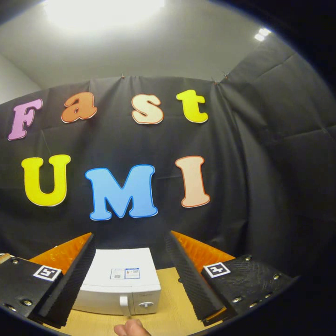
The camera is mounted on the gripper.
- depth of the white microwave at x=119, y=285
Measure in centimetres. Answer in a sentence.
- The camera is separated from the white microwave at x=119, y=285 by 27.1 centimetres.
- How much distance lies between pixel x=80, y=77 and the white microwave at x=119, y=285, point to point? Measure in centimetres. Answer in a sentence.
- The distance from pixel x=80, y=77 to the white microwave at x=119, y=285 is 266.1 centimetres.
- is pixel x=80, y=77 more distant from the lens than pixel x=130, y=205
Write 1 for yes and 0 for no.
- 1
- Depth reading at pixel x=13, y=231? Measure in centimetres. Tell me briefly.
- By my estimate, pixel x=13, y=231 is 45.1 centimetres from the camera.
